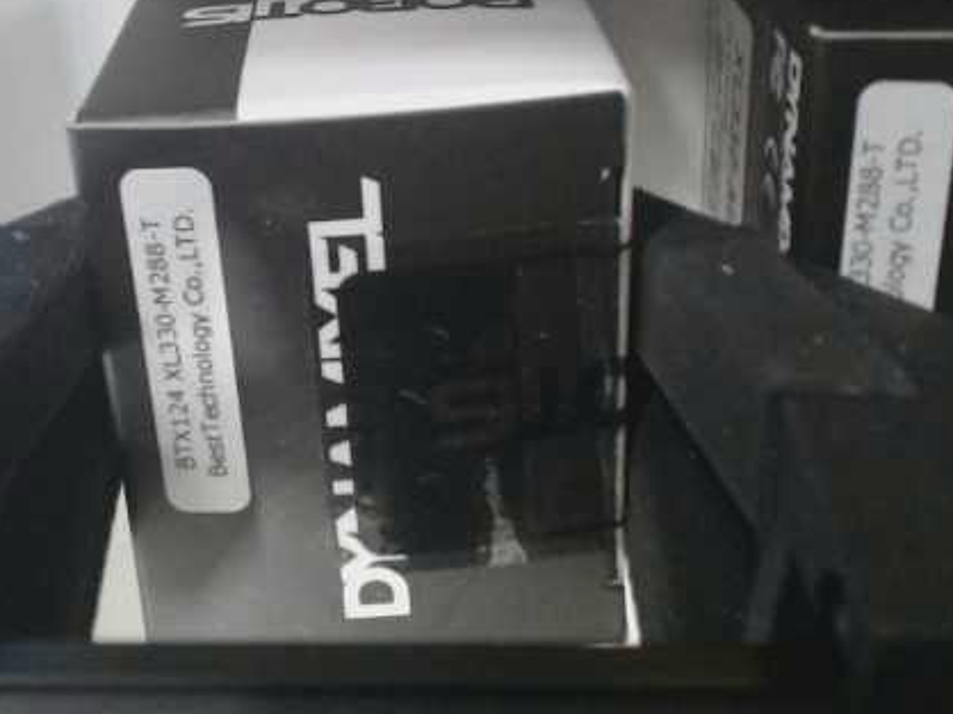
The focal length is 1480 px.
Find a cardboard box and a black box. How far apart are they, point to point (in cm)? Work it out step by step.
Cardboard box: at (354, 188), depth ~ 12.5 cm
Black box: at (881, 35), depth ~ 12.7 cm
Gap across the image ~ 4.7 cm
Depth gap = 12.7 - 12.5 = 0.2 cm
Total distance = sqrt(gap across the image**2 + depth gap**2) = sqrt(4.7**2 + 0.2**2) = 4.7 cm
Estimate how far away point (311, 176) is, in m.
0.125
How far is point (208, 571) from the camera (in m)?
0.144
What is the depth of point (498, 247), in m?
0.128
